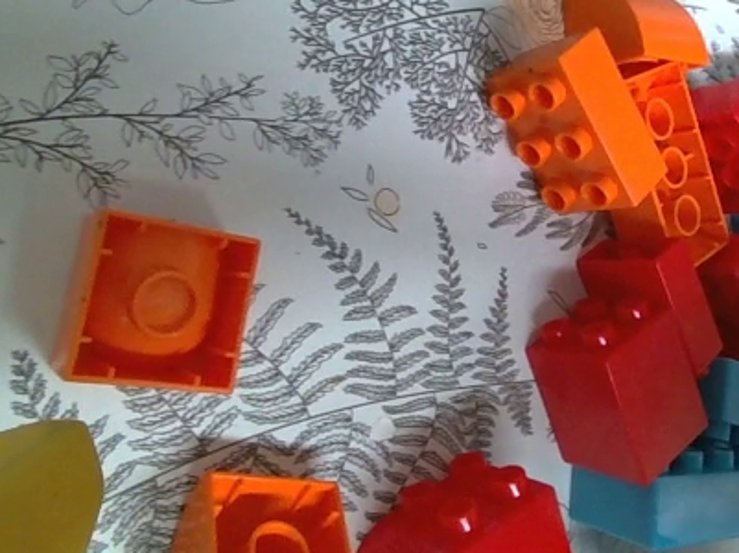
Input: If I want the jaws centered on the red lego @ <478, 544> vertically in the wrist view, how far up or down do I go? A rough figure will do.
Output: 69 mm down.
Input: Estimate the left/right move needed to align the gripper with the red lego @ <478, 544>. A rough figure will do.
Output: 7 mm to the right.
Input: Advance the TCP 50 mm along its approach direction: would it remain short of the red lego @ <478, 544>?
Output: No.
